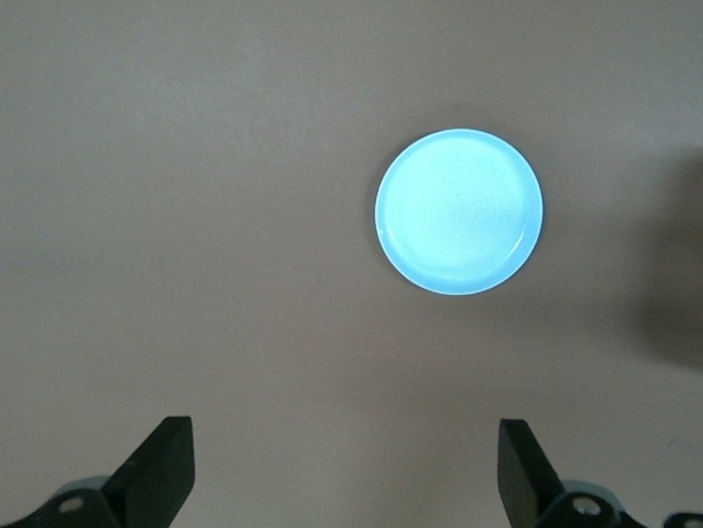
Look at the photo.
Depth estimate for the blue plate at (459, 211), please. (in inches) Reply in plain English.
It's roughly 23 inches from the lens.
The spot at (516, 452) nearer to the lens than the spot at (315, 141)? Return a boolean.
true
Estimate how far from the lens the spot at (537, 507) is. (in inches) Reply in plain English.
It's roughly 5 inches from the lens.
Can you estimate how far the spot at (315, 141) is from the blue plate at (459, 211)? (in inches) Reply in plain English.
Just about 7 inches.
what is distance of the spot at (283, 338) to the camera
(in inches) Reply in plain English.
Estimated at 25 inches.
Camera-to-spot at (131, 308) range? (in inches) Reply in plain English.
That's 26 inches.
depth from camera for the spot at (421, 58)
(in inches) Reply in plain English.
It's about 22 inches away.
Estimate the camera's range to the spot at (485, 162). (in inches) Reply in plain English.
It's about 22 inches away.
